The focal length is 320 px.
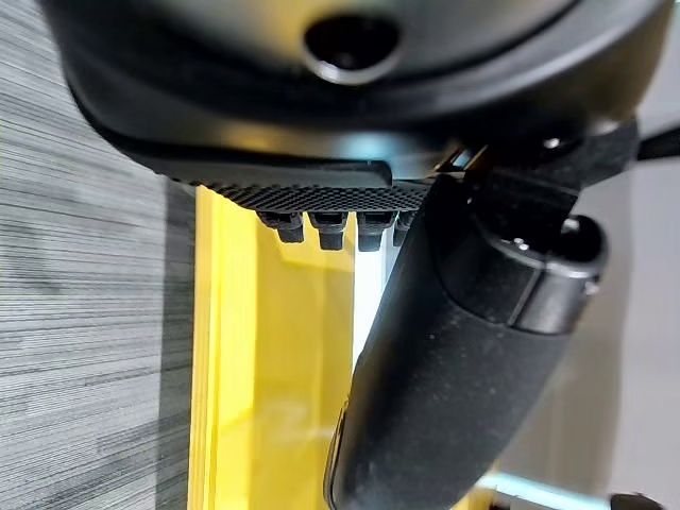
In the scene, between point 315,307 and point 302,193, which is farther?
point 315,307

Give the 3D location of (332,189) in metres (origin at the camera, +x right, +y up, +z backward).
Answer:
(-0.006, 0.021, -0.086)

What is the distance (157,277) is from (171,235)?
8.7 centimetres

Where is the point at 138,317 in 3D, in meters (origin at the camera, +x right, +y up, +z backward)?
(-0.404, -0.093, -0.607)

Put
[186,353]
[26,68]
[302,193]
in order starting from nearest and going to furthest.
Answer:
[302,193], [26,68], [186,353]

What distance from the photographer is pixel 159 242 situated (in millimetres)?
629

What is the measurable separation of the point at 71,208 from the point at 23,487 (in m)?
0.432

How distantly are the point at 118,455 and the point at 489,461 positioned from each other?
2.491 ft

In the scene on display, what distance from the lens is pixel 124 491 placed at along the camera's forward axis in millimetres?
605

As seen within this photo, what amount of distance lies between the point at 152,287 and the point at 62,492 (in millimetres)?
357

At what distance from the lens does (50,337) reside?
0.502 meters

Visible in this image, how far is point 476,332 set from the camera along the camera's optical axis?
61mm

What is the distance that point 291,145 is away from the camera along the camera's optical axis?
0.058 metres

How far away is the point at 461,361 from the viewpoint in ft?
0.212

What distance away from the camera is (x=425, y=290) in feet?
0.210

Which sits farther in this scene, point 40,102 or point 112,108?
point 40,102

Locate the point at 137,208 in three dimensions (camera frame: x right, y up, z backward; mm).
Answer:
(-395, 106, -591)

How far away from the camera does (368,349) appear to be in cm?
8.0

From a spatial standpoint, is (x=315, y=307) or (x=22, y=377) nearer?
(x=22, y=377)

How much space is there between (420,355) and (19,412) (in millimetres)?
683

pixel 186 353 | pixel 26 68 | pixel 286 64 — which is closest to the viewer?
pixel 286 64

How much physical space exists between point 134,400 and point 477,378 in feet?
2.418

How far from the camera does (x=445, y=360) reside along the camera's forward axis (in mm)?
65
